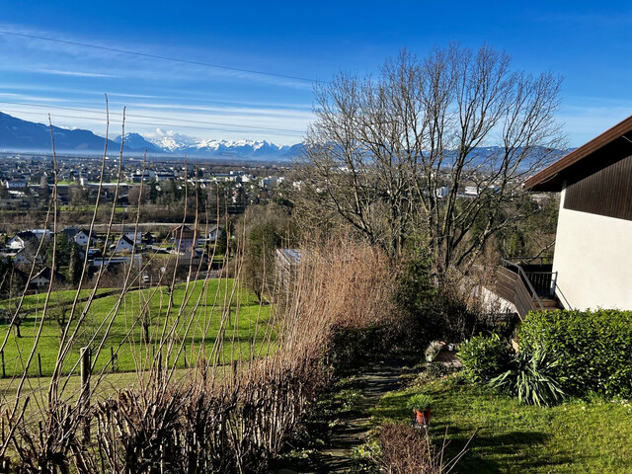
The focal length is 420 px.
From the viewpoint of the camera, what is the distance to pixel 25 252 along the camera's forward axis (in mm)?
23062

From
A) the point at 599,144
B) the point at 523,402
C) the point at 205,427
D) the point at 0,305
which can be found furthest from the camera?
the point at 0,305

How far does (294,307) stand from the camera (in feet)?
23.6

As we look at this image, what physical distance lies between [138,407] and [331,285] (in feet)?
22.7

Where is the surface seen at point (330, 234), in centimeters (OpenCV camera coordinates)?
(46, -8, 1374)

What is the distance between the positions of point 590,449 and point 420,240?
9864 millimetres

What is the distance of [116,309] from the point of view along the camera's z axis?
3.18 meters

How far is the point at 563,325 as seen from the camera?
27.3ft

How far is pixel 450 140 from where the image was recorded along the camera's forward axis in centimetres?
1830

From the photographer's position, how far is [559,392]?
25.3 ft

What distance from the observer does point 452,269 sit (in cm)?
1380

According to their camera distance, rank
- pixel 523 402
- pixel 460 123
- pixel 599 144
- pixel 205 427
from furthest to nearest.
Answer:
pixel 460 123 → pixel 599 144 → pixel 523 402 → pixel 205 427

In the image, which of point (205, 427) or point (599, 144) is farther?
point (599, 144)

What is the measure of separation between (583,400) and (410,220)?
11792 mm

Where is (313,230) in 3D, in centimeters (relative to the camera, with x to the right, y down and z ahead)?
(-10, -26, 1691)

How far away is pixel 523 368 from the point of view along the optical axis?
27.0 ft

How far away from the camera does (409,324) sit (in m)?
12.5

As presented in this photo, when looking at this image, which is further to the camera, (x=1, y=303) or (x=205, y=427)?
(x=1, y=303)

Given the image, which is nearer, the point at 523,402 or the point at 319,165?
the point at 523,402

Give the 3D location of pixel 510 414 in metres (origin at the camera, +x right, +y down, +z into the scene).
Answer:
(3.33, 3.04, 7.27)

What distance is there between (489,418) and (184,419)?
532 centimetres

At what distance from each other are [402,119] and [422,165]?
214 cm

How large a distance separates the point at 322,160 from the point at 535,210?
10.4 metres
